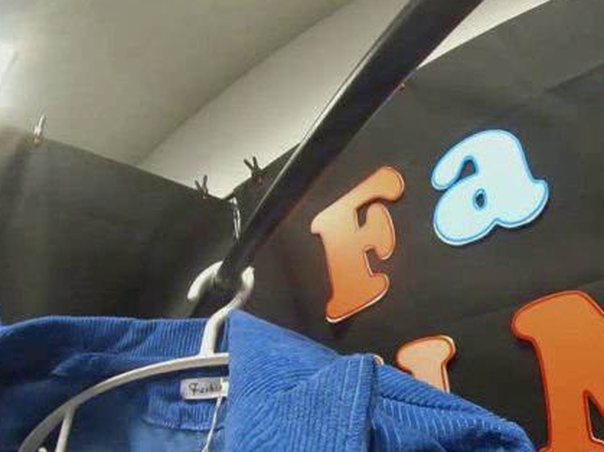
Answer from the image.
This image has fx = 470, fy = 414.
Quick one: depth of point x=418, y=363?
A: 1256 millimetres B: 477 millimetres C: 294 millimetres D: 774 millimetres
D

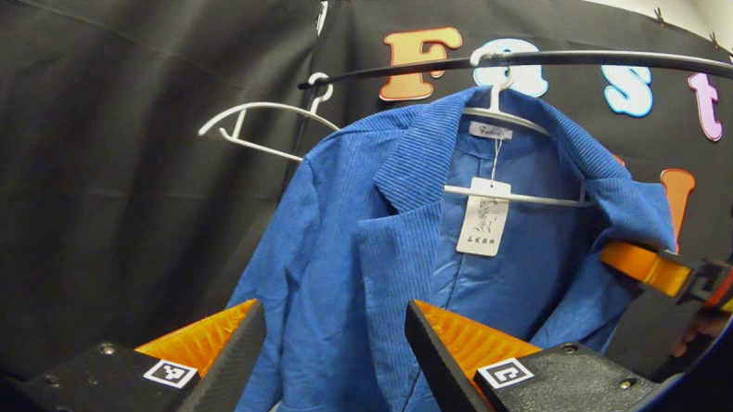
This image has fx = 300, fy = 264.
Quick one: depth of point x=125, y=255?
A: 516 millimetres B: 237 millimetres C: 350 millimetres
A

